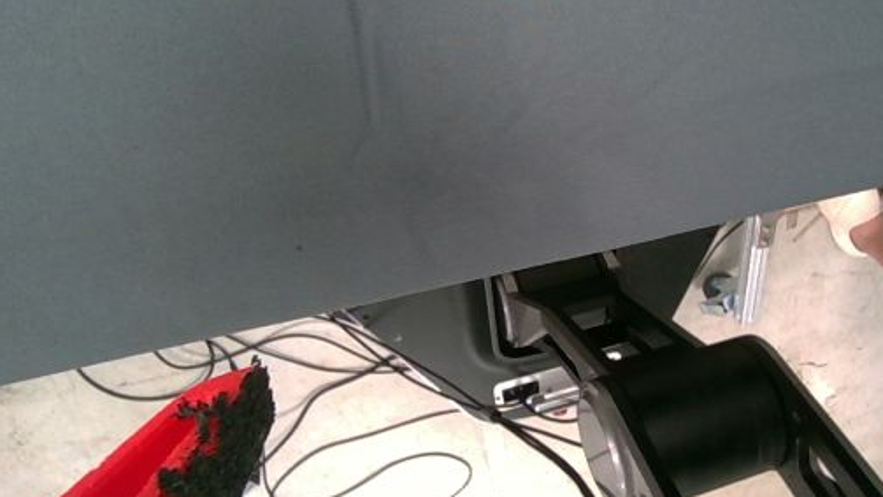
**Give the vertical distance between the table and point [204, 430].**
Its height is 16.5cm.

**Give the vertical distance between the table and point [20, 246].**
Its height is 0.0cm.

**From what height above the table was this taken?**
The camera is at 23.3cm.

